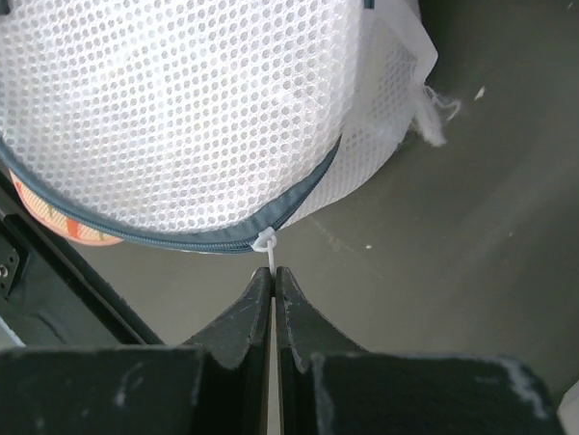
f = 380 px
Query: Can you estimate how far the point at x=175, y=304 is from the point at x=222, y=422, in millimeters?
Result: Looks like 300 mm.
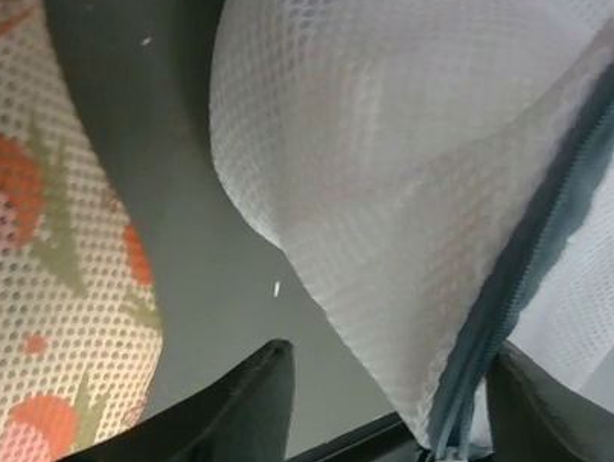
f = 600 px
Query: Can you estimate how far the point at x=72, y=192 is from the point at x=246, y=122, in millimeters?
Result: Looks like 48 mm.
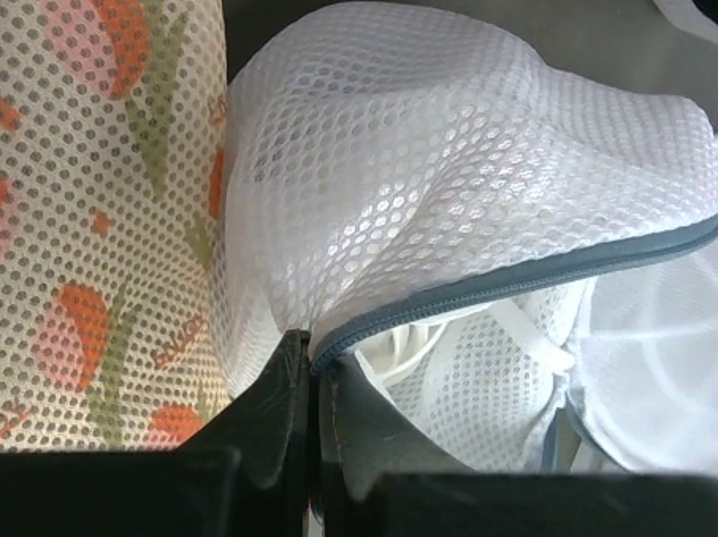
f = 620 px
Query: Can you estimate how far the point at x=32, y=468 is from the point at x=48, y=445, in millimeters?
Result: Looks like 131 mm.
